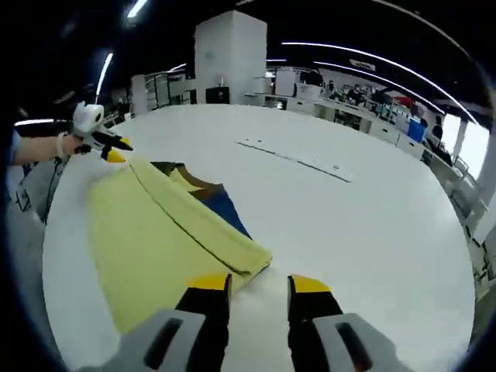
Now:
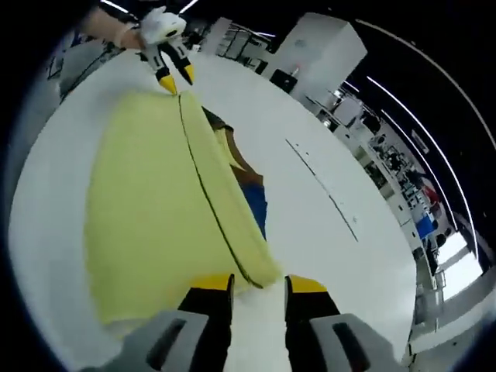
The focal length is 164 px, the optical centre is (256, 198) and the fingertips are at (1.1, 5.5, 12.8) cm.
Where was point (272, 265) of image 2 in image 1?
[259, 250]
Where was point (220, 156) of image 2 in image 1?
[177, 189]
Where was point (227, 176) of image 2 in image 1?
[189, 201]
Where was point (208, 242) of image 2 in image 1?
[194, 260]
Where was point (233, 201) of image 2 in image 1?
[203, 218]
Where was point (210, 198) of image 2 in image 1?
[183, 225]
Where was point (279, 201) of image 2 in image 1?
[246, 195]
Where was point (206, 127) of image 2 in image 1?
[160, 176]
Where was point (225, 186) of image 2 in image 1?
[191, 210]
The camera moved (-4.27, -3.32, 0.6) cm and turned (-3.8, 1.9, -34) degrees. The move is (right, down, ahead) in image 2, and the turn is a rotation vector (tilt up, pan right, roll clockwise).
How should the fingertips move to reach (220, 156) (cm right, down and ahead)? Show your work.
Same point in image 1: (177, 189)
Lens distortion: too large to triangulate
Depth ≈ 20.9 cm
Right of the camera ≈ -4.8 cm
Down from the camera ≈ -5.6 cm
From the fingertips = (right, down, depth) − fingertips = (-4.8, -5.6, 20.9) − (1.1, 5.5, 12.8) = (-5.9, -11.1, 8.1) cm
If I closed now, would that point be between the fingertips? no
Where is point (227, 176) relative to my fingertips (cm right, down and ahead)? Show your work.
Same point in image 1: (189, 201)
Lens distortion: too large to triangulate
Depth ≈ 19.1 cm
Right of the camera = (x − centre x) × depth / focal length = (227 − 256) × 19.1 / 164 = -3.4 cm
Down from the camera = (y − centre y) × depth / focal length = (176 − 198) × 19.1 / 164 = -2.6 cm
From the fingertips = (right, down, depth) − fingertips = (-3.4, -2.6, 19.1) − (1.1, 5.5, 12.8) = (-4.5, -8.1, 6.3) cm
If I closed now, would that point be between the fingertips? no
